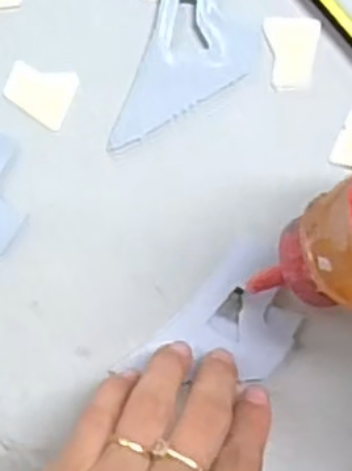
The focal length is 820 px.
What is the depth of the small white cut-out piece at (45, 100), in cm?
34.1
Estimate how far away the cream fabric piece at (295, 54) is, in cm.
34.4
